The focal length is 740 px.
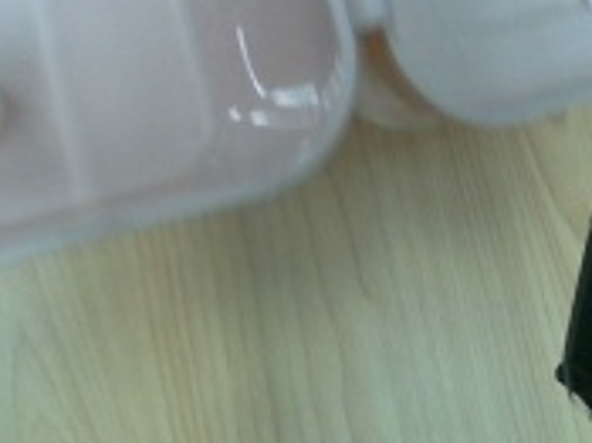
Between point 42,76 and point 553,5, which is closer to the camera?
point 42,76

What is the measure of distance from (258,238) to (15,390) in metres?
0.104

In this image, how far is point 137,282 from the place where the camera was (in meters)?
0.264

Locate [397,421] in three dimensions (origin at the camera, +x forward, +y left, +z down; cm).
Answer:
(29.3, -3.8, 7.7)

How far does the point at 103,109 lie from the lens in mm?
257

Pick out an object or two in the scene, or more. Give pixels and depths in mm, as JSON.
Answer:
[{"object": "box", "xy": [45, 147], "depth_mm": 252}]

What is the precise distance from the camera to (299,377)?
28.2cm

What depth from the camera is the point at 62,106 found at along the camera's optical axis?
0.253 m

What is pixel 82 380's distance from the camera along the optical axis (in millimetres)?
260

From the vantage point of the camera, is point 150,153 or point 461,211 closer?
point 150,153

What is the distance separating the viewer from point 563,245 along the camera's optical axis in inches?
12.16

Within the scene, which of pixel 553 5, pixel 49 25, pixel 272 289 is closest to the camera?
pixel 49 25

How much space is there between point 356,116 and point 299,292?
0.230 feet

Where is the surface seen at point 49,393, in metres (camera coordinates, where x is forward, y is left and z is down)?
(0.257, 0.089, 0.062)

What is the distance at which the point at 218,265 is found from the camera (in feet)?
0.892

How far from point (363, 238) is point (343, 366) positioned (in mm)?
50

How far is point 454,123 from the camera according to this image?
0.295 meters
